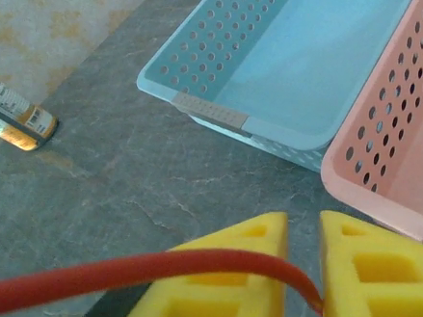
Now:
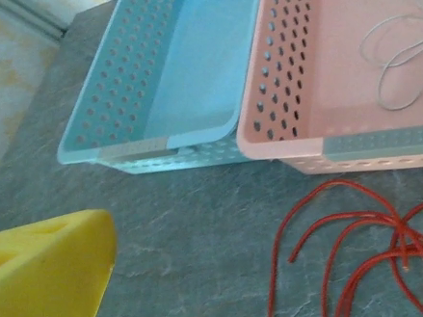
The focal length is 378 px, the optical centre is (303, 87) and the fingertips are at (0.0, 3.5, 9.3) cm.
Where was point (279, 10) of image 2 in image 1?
out of view
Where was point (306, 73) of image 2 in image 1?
[421, 107]
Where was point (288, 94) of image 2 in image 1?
[394, 126]
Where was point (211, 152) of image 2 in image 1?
[283, 147]
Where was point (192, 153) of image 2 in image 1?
[263, 140]
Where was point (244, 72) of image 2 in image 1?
[359, 82]
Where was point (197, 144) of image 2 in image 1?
[275, 141]
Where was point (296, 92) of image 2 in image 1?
[402, 125]
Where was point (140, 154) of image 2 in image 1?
[212, 119]
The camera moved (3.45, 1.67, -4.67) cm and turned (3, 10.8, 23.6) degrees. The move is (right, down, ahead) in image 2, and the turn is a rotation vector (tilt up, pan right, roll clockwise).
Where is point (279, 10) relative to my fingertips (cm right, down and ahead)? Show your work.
Match in image 1: out of view, so can't triangulate
Estimated depth ≈ 32.5 cm
Right of the camera = (x - centre x) · depth / focal length = (279 - 303) · 32.5 / 378 = -2.1 cm
Down from the camera = (y - centre y) · depth / focal length = (10 - 87) · 32.5 / 378 = -6.6 cm
Offset = (right, down, depth) - fingertips = (-2.1, -6.6, 32.5) - (0.0, 3.5, 9.3) = (-2.1, -10.1, 23.2) cm
Would the fingertips close on that exact spot? no
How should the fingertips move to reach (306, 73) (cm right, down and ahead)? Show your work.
Match in image 1: (421, 107)
Lens distortion: small
Corrected for the turn = (421, 107) rotated by (-3, -10.8, -23.6) degrees = (350, 92)
Parallax in x = 350 - 306 = 44 px
Pixels from centre = 350 - 303 = 47 px
Depth = (focal length · move right - pixels from centre · move ahead) / parallax = (378 · 3.45 - 47 · (-4.67)) / 44 = (1304.1 - (-219.49)) / 44 = 1523.59 / 44 = 34.6 cm
Right of the camera = (x - centre x) · depth / focal length = (306 - 303) · 34.6 / 378 = 0.3 cm
Down from the camera = (y - centre y) · depth / focal length = (73 - 87) · 34.6 / 378 = -1.3 cm
Offset = (right, down, depth) - fingertips = (0.3, -1.3, 34.6) - (0.0, 3.5, 9.3) = (0.3, -4.8, 25.3) cm
Would the fingertips close on that exact spot? no
